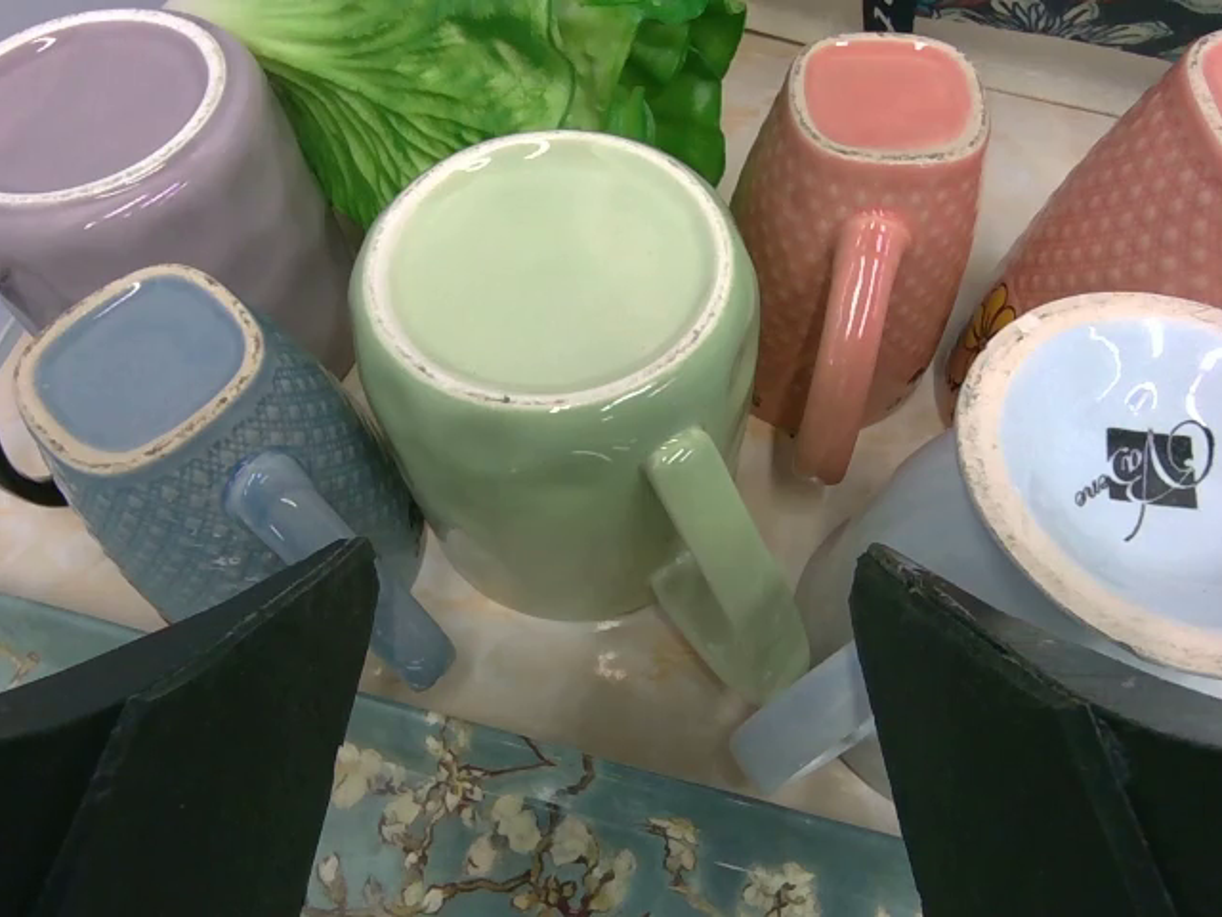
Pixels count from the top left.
Input: After mirroring the image left-to-right, would the green mug at (554,300) sit to the right or left of the pale blue mug at (218,459)?
A: left B: right
Output: A
Input: Which side should I shove the pale blue mug at (218,459) from, right or left, so it slides out of the frame across the more distant side edge?
A: left B: right
Output: A
Input: If the green mug at (554,300) were slid straight toward the pink mug at (858,186), would it move right or left across the image?
A: left B: right
Output: B
Input: After a vertical flip of this frame, where would the pink mug at (858,186) appear: right or left?
A: right B: left
Output: A
